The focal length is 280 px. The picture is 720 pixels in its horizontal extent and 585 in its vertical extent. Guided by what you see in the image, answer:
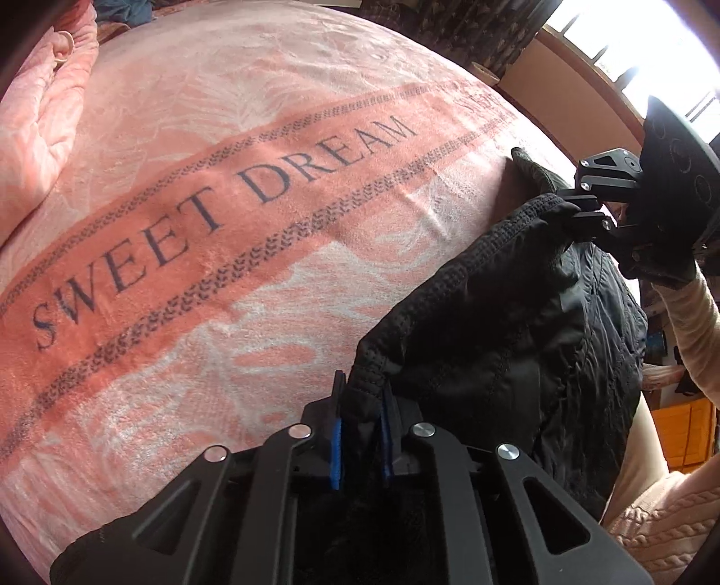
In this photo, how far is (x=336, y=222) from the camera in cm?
19.3

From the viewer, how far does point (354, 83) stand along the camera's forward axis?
10.89 inches

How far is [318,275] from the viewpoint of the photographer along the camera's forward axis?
17.6 cm

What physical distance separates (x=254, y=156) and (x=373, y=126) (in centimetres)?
13.4

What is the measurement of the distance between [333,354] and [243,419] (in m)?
0.07

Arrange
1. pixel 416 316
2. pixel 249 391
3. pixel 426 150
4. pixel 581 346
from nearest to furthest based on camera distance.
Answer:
1. pixel 416 316
2. pixel 249 391
3. pixel 581 346
4. pixel 426 150

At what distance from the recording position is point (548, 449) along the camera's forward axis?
172 mm

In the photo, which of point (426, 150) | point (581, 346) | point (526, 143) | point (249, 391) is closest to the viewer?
point (249, 391)

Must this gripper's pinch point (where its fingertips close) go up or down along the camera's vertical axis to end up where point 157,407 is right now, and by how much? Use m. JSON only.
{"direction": "down", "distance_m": 0.023}

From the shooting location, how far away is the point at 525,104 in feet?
4.69

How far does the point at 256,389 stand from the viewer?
144mm

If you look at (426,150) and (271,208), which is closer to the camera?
(271,208)

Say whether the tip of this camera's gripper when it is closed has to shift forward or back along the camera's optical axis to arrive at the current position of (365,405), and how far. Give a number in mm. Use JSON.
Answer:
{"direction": "back", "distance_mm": 31}

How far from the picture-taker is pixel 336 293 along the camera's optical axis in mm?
177

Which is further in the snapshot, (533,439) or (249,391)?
(533,439)

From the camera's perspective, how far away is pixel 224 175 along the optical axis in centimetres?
18.1

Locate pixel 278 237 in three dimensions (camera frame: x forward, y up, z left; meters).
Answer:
(0.176, 0.046, 0.055)

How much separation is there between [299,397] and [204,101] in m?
0.31

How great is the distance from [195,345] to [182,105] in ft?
0.89

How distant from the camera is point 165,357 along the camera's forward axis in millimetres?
130

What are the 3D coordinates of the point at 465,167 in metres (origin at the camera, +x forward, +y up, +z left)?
(0.269, 0.158, -0.120)

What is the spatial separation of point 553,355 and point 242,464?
0.824 ft

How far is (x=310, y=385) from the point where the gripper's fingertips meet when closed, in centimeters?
3.8

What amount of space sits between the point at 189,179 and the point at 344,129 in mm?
154

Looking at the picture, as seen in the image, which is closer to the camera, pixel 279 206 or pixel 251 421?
pixel 251 421

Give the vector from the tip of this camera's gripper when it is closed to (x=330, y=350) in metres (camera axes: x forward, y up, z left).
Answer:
(0.033, 0.008, 0.017)

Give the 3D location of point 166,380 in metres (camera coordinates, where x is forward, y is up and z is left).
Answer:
(0.127, -0.043, 0.112)
